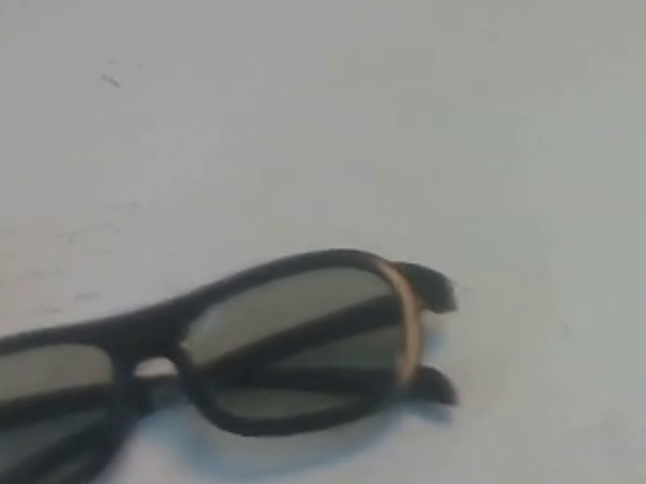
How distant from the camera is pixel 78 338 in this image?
0.356m

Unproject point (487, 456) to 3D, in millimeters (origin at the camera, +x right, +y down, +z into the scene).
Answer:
(40, 53, 316)

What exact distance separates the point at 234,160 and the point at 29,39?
0.148 m

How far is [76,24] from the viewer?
541 mm

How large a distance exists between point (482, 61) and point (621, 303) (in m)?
0.131

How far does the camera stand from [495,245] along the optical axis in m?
0.372

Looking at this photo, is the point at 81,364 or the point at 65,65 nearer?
the point at 81,364

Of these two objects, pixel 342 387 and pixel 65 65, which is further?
pixel 65 65

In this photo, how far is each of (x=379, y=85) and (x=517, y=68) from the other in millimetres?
48

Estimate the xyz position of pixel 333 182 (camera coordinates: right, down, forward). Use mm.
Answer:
(3, -19, 413)

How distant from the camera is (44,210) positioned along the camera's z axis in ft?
1.455

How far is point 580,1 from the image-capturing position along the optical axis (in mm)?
456

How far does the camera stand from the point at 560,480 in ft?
0.998

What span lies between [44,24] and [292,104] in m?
0.144

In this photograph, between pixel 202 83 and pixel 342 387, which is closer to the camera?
pixel 342 387

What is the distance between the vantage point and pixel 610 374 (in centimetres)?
32.4

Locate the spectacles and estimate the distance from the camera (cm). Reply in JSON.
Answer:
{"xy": [176, 381], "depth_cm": 35.8}

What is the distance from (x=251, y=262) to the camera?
39.5 centimetres
